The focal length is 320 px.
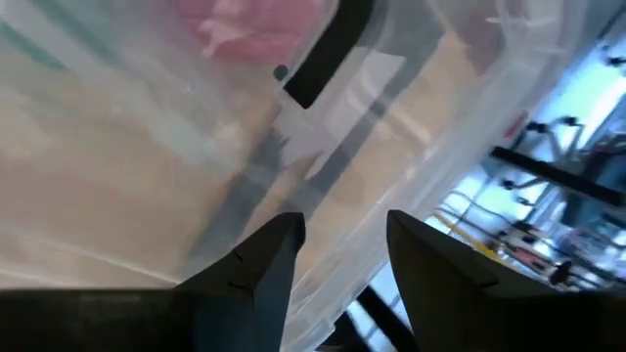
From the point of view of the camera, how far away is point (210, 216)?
0.28 meters

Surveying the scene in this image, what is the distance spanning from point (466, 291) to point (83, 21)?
22.6 centimetres

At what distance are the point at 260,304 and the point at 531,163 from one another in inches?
74.10

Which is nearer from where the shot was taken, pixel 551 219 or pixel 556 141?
pixel 556 141

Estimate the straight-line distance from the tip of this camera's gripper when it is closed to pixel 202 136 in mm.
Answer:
169

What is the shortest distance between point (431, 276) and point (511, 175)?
2.70 m

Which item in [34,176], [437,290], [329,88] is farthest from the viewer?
[329,88]

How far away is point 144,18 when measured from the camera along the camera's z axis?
0.19m

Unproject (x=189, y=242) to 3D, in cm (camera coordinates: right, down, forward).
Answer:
(-10.7, 5.9, 27.6)

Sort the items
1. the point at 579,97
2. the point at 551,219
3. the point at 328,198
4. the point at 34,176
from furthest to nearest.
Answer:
1. the point at 551,219
2. the point at 579,97
3. the point at 328,198
4. the point at 34,176

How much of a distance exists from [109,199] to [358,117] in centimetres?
21.8

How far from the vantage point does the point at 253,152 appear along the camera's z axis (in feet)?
0.88

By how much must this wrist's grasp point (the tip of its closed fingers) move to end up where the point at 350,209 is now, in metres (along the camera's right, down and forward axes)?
(0.032, 0.020, 0.246)

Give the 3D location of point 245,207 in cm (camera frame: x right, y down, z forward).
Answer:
(-6.0, 3.0, 28.8)

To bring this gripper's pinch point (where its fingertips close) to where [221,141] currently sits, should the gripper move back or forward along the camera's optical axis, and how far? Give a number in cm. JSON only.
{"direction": "forward", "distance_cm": 14.1}

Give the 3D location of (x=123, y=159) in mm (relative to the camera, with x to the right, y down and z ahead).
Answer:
(-132, -11, 221)

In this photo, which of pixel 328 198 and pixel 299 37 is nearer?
pixel 299 37

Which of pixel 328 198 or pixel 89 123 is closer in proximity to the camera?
pixel 89 123

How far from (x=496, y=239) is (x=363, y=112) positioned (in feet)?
9.64

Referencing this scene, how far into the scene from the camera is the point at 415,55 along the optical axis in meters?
0.31

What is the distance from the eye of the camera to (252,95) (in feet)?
0.80

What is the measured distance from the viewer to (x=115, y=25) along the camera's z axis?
18.5 centimetres

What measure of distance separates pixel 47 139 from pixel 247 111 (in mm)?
129

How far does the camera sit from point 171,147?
233mm

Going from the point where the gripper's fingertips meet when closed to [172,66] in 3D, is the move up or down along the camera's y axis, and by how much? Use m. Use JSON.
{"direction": "up", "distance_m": 0.090}

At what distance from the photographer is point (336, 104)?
0.29 metres

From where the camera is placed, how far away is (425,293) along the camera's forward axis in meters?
0.08
